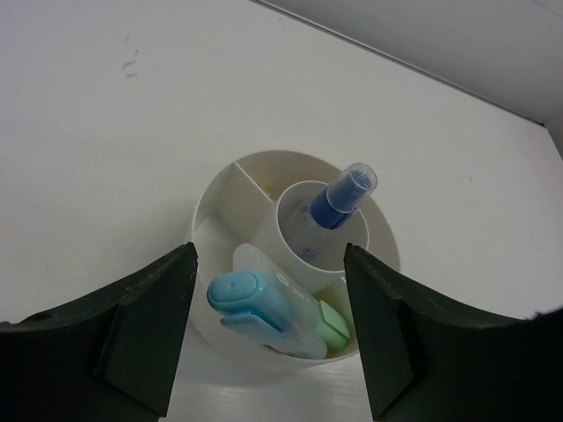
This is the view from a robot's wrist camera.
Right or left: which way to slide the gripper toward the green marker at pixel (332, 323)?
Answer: right
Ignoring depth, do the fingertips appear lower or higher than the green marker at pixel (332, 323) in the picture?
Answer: higher
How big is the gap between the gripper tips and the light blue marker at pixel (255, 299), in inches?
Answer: 1.2
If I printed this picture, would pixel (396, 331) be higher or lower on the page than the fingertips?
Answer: lower
